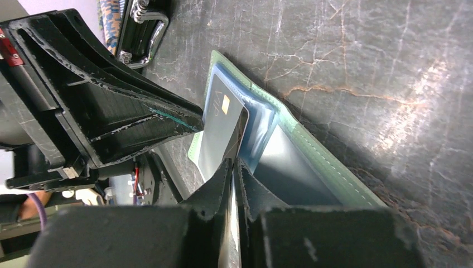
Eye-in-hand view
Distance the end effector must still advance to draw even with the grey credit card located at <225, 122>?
Close to 0.029 metres.
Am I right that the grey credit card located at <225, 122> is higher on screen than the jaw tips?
Yes.
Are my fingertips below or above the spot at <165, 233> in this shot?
The fingertips appear above the spot at <165, 233> in the shot.
